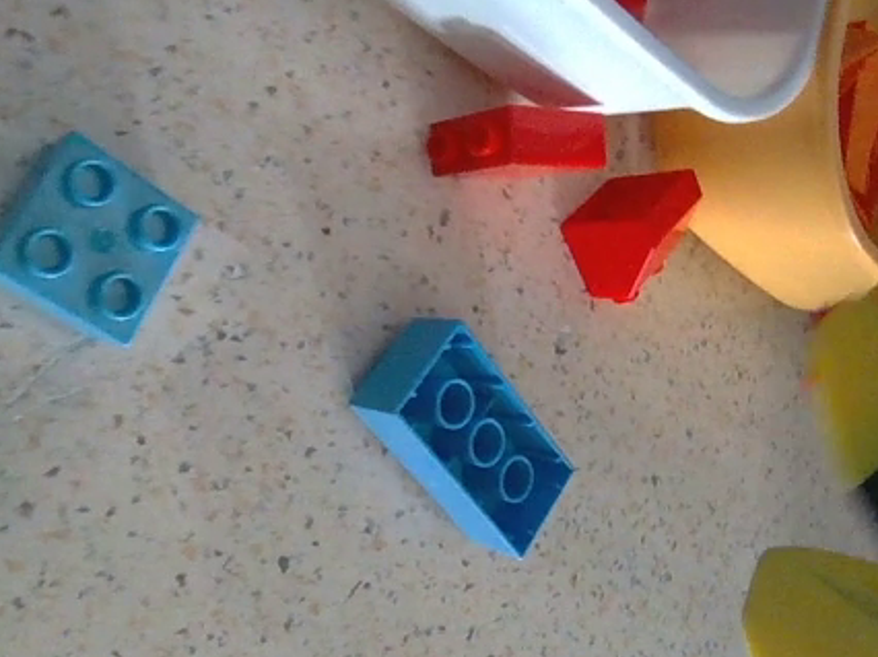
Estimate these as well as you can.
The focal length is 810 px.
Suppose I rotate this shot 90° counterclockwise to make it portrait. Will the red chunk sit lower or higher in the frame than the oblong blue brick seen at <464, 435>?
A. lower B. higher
B

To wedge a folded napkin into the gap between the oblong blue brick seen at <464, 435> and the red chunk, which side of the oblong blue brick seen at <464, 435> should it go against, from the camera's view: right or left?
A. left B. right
B

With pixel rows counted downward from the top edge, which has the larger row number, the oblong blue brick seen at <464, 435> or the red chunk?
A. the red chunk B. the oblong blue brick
B

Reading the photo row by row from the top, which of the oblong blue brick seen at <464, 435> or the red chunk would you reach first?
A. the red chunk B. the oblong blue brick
A

